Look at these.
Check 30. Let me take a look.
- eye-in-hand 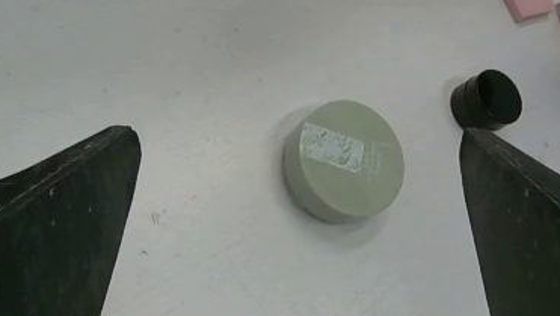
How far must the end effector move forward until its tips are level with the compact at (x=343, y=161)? 11.2 centimetres
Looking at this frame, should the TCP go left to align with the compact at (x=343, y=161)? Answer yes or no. No
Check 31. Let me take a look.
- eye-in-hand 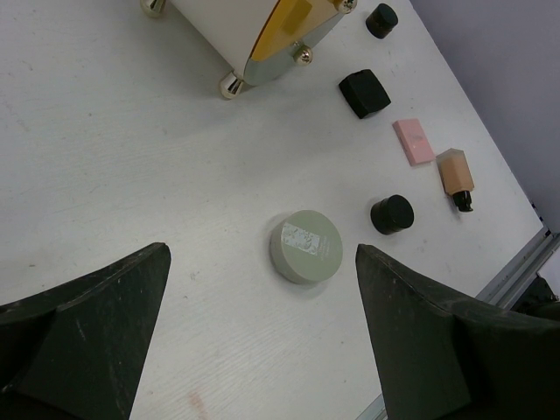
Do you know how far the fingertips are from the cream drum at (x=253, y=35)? 21.5 centimetres
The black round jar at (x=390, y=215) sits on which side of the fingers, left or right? Right
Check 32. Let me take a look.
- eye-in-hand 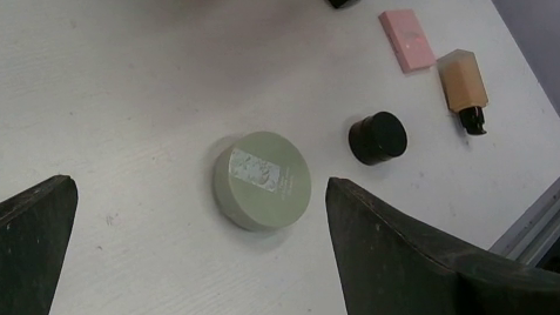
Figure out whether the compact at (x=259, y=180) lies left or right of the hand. Right
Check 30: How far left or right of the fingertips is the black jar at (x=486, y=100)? 13.1 centimetres to the right
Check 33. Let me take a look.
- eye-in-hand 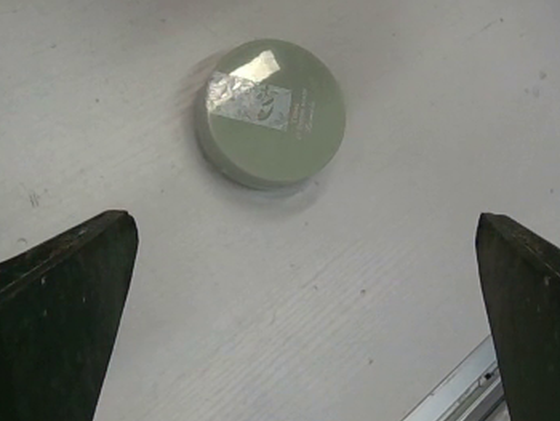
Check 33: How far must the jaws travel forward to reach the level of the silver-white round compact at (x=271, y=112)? 13.9 centimetres
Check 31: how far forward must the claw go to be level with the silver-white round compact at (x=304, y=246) 11.5 centimetres
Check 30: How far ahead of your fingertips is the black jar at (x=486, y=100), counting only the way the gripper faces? 18.6 centimetres
